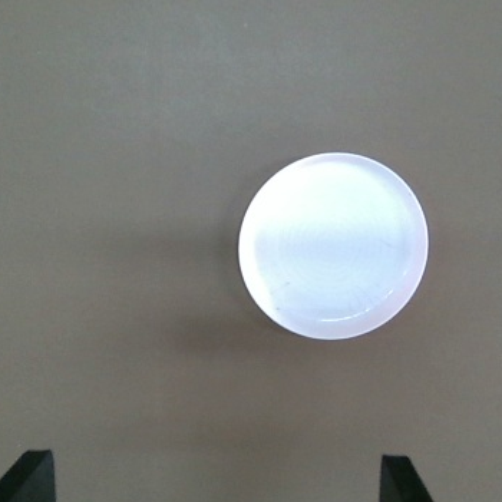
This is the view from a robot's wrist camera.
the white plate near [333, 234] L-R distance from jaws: right by 9 centimeters
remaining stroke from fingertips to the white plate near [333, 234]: 40 centimeters
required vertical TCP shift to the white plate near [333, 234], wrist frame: up by 5 centimeters
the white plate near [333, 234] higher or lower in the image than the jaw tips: higher
